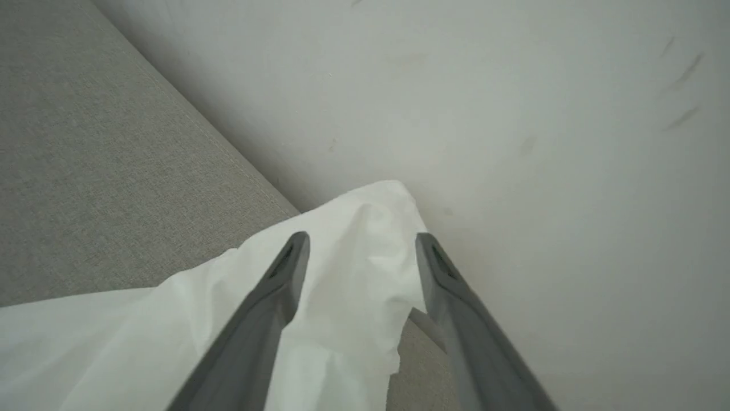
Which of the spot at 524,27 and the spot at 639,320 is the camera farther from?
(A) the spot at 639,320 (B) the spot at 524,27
A

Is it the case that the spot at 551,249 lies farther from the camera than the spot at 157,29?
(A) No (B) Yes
A

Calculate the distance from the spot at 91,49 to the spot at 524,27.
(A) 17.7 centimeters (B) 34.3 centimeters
B

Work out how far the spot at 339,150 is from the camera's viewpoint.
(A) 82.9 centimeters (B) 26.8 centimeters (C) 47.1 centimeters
B

